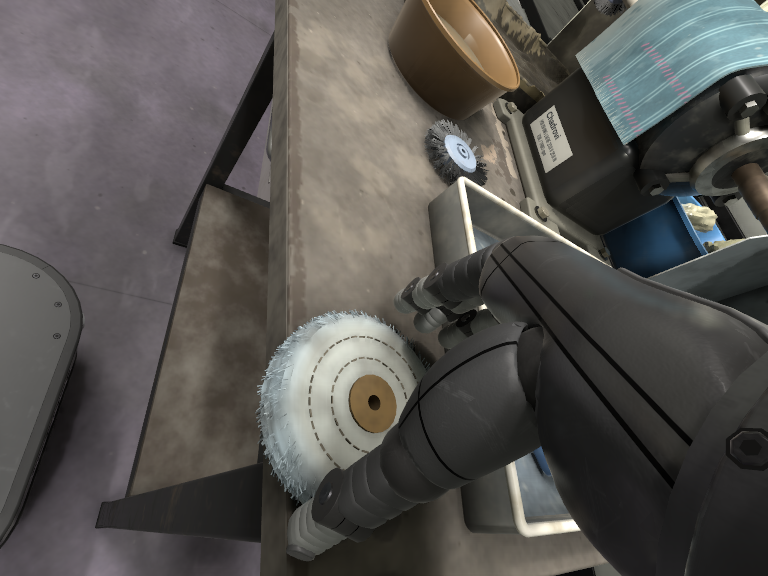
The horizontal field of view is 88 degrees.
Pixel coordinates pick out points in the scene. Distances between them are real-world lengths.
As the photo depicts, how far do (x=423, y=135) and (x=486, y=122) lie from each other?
0.423ft

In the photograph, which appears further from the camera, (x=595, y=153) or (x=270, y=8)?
(x=270, y=8)

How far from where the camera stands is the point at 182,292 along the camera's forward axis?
670 mm

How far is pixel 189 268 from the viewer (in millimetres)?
694

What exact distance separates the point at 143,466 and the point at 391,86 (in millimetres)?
573

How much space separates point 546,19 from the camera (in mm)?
1011

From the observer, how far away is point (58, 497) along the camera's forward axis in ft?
2.168

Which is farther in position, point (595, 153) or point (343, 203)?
point (595, 153)

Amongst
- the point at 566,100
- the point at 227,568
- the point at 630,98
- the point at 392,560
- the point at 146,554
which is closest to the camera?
the point at 392,560

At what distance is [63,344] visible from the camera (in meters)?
0.549

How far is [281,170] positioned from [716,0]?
0.357 m

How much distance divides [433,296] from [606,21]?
0.643 m

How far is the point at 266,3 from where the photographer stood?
160.9 cm

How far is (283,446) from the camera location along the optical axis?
12.8 centimetres

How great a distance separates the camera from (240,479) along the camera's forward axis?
220 mm

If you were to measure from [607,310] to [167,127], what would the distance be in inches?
50.31

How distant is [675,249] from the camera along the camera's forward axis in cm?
40.2

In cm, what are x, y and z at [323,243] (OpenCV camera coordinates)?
(-3.0, -2.2, 19.7)

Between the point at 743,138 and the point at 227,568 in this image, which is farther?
the point at 227,568

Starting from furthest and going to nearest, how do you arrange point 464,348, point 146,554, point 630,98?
point 146,554, point 630,98, point 464,348

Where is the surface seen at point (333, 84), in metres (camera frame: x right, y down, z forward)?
(-0.033, -0.134, 0.260)

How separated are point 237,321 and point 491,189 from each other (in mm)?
531

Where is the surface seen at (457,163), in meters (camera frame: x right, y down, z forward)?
(0.055, -0.094, 0.298)
